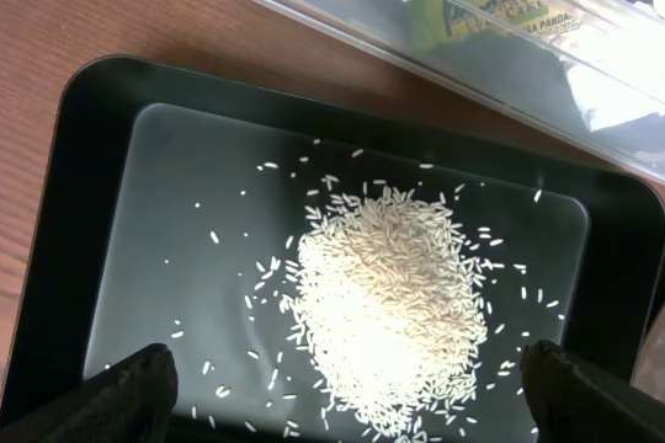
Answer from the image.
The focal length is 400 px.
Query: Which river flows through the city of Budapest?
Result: The Danube
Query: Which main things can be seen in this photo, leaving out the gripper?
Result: Rice-like grains, a dark tray, a clear plastic container, a wooden surface
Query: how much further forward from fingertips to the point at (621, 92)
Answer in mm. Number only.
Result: 125
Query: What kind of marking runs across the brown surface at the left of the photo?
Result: It has a streaky wood grain pattern.
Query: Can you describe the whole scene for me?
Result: A dark rectangular tray sits on a brown wooden surface, with a heap of pale, rice-like grains in it and more grains scattered around. A clear plastic container with something yellow-green inside is at the top right. Two dark gripper fingers reach in from the bottom corners.
